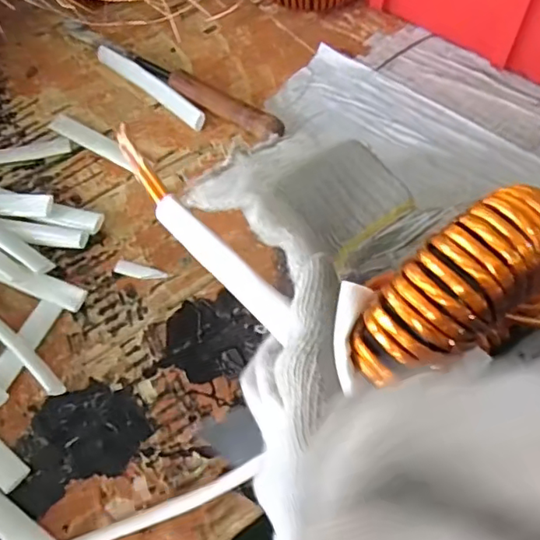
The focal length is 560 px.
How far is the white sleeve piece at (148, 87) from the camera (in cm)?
52.1
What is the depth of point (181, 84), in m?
0.513
